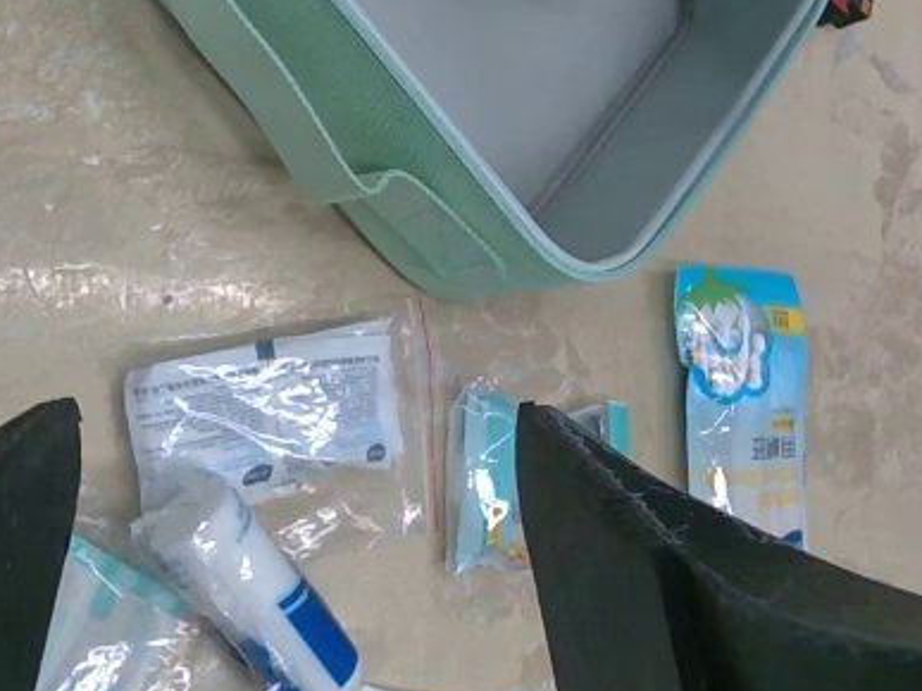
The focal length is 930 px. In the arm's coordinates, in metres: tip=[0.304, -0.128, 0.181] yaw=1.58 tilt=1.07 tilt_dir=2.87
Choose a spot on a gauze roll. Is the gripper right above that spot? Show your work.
Gauze roll: pixel (248, 582)
Spot straight below the gripper: (75, 419)
Gap right in the image ≈ 0.047 m
Gap up in the image ≈ -0.048 m
Image right, in the arm's axes = (cos(yaw), sin(yaw)) = (cos(1.58), sin(1.58)) = (-0.009, 1.000)
Image up, in the arm's axes = (-sin(yaw), cos(yaw)) = (-1.000, -0.009)
Move = gap right × image right + gap up × image up = 0.047 × (-0.009, 1.000) + (-0.048) × (-1.000, -0.009) = (0.048, 0.047) m
New position = tip + move = (0.304, -0.128) + (0.048, 0.047) = (0.352, -0.081) m
Length of the move = √(0.048² + 0.047²) = 0.067 m
Lined up (within 0.02 m)? 0.067 ≥ 0.02, so no
